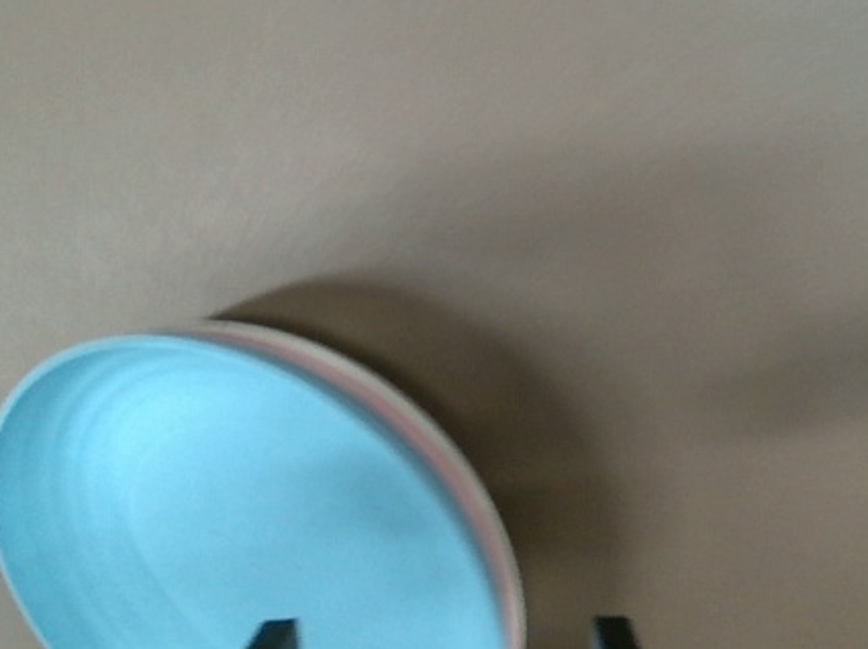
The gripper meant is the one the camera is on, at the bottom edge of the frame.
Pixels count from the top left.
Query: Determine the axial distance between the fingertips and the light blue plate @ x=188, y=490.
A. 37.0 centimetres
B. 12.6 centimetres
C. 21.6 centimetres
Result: B
